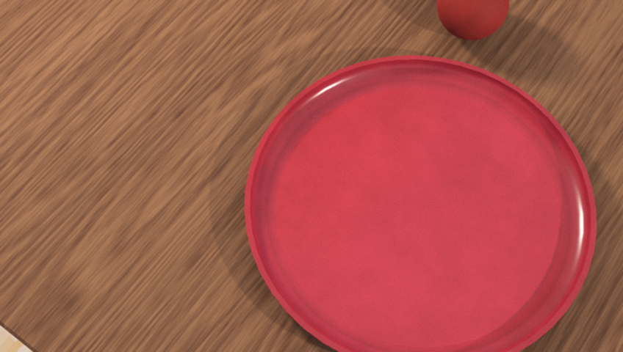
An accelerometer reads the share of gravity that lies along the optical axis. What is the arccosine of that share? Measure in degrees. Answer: 27
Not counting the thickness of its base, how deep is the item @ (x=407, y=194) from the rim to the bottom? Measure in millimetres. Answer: 14
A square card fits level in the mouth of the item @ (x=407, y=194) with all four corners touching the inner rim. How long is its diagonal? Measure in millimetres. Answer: 243
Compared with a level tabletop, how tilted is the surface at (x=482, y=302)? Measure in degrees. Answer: 0
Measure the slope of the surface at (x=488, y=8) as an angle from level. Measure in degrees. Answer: 48
